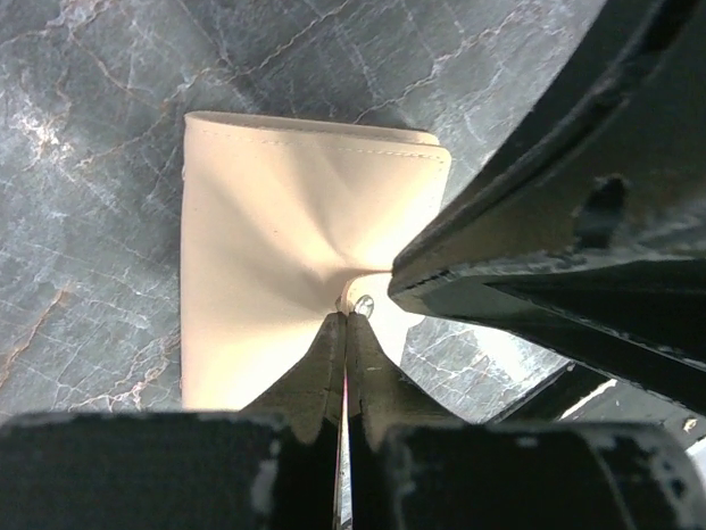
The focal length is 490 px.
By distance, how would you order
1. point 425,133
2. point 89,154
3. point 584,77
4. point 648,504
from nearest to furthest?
point 648,504 < point 584,77 < point 89,154 < point 425,133

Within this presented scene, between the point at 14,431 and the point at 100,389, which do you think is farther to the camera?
the point at 100,389

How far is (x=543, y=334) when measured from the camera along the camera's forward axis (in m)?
0.108

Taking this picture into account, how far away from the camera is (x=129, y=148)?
13.3cm

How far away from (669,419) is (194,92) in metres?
0.309

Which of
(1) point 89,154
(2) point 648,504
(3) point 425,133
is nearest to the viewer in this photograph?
(2) point 648,504

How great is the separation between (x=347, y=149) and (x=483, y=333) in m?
0.113

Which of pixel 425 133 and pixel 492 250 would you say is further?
pixel 425 133

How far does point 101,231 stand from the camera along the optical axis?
0.461 ft

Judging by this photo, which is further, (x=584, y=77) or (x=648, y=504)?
(x=584, y=77)

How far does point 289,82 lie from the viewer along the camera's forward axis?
13.9 cm

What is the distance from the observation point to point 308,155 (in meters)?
0.132

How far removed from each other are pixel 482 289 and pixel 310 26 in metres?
0.086

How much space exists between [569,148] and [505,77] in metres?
0.105

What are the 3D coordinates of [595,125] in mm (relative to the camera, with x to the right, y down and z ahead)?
(30, -18, 62)

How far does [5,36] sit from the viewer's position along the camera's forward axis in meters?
0.113

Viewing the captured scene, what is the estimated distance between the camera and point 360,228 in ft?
0.469

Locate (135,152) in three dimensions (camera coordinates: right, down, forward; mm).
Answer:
(-59, -31, 134)

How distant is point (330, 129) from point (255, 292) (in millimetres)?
52

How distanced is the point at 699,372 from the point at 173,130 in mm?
134

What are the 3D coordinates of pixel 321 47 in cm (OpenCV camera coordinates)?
(-0.9, -6.1, 13.7)

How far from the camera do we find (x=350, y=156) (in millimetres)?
136

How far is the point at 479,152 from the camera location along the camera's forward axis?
169 millimetres
